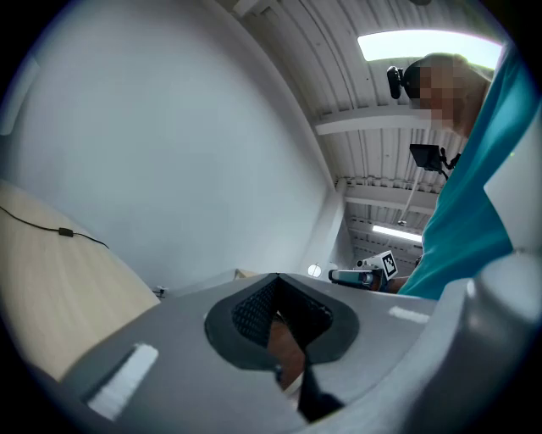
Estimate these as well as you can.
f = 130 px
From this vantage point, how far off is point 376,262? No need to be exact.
about 0.28 m
